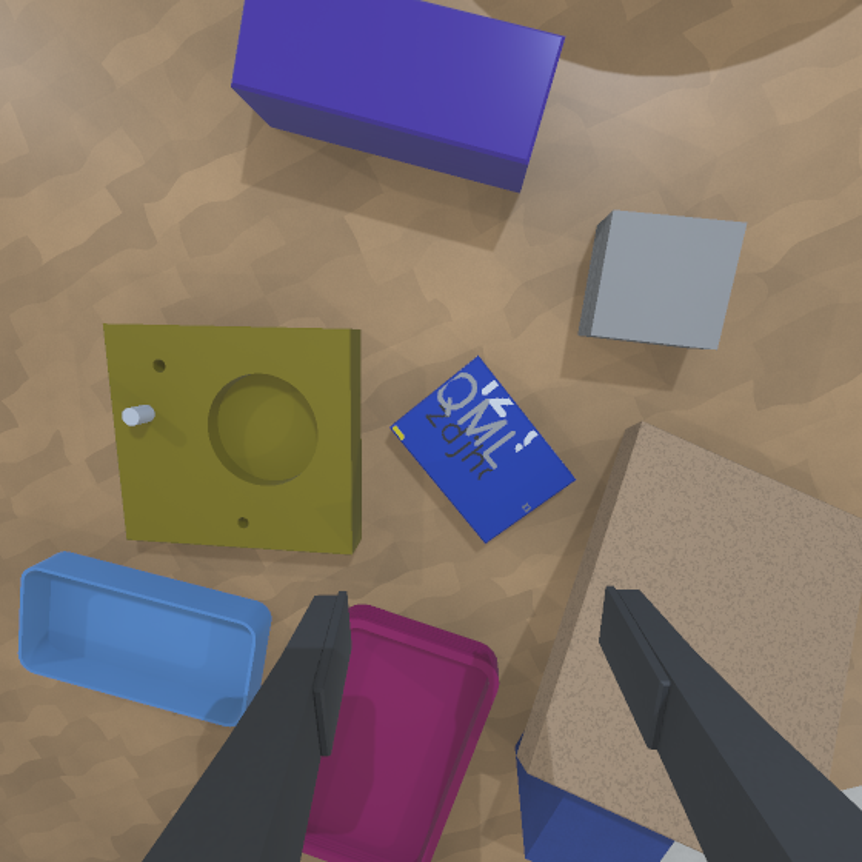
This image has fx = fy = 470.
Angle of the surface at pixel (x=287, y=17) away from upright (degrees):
90
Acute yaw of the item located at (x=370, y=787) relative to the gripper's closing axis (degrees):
72
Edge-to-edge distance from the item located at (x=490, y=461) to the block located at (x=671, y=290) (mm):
35
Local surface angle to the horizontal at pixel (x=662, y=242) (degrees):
0
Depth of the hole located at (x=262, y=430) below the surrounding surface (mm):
8
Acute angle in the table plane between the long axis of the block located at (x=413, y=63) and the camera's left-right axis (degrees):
15
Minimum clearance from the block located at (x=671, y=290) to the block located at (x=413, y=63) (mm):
32
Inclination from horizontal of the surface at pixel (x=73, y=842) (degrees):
0
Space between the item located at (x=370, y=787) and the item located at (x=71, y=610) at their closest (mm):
28
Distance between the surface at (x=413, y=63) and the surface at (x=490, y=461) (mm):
136
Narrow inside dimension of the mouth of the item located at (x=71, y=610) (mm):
54
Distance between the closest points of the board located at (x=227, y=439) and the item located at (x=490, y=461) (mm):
14
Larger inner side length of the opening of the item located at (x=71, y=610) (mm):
110
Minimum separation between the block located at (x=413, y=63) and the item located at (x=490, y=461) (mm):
62
